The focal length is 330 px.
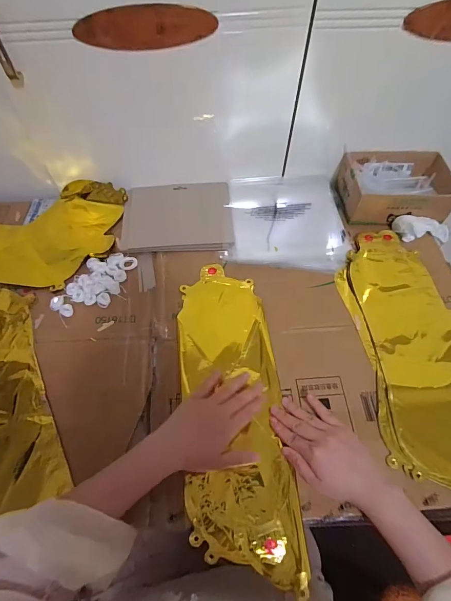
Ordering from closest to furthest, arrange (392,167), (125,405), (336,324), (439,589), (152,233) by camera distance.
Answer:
(439,589) < (125,405) < (336,324) < (152,233) < (392,167)

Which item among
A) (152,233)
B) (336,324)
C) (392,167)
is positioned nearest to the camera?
(336,324)

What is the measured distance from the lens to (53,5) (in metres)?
0.492

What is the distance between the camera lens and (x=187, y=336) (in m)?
0.503

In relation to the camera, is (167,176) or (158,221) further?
(167,176)

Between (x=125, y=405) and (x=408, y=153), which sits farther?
(x=408, y=153)

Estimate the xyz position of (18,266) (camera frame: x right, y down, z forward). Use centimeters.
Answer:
(-36.5, -5.9, 57.4)

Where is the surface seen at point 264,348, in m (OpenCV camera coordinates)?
(0.057, 0.072, 0.496)

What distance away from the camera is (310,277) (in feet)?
1.875

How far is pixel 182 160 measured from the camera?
0.677 meters

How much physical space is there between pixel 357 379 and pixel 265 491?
20.2 centimetres

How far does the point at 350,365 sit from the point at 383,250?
230mm

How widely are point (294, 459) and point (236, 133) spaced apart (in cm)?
58.8

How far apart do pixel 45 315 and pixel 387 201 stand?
2.001ft

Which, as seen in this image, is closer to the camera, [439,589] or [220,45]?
[439,589]

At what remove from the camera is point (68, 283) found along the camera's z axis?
55.0 centimetres

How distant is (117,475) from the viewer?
1.175 feet

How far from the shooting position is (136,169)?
67.1 cm

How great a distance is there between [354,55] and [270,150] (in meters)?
0.199

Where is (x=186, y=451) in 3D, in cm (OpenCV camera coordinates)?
(-4.7, 17.9, 39.0)

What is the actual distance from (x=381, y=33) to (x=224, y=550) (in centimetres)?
80.2

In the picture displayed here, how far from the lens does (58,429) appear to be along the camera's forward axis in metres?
0.437

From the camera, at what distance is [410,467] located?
1.391 feet
